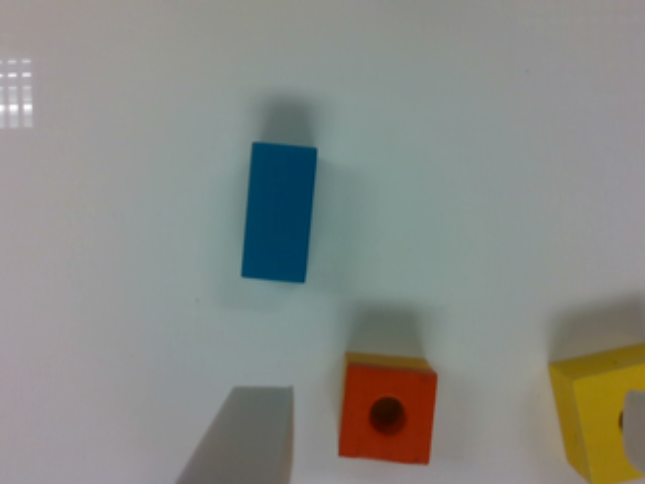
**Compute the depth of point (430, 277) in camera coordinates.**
Roughly 0.301 meters from the viewpoint.

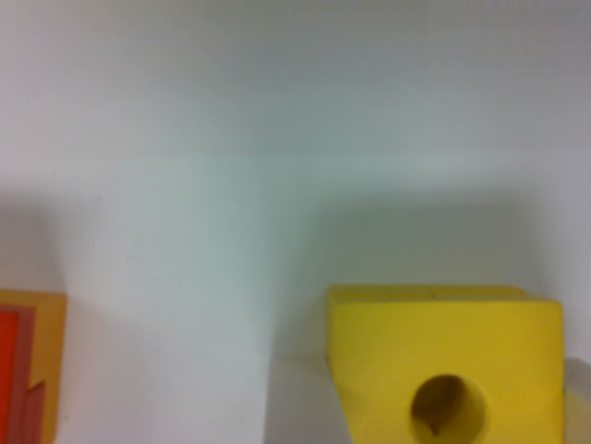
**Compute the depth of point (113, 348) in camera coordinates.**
Roughly 0.151 meters from the viewpoint.

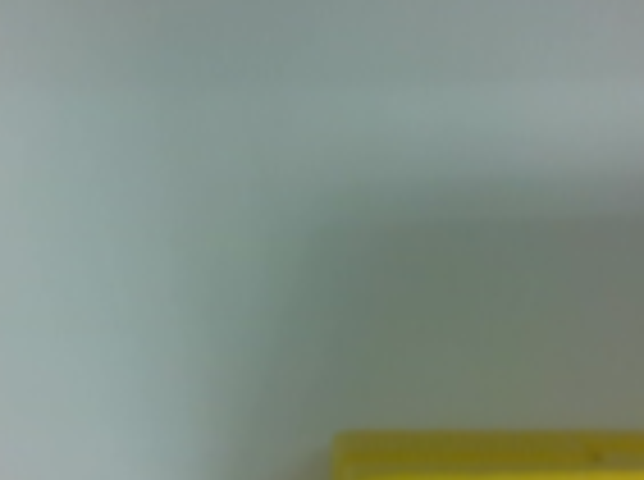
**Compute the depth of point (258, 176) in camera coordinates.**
Roughly 0.156 meters from the viewpoint.

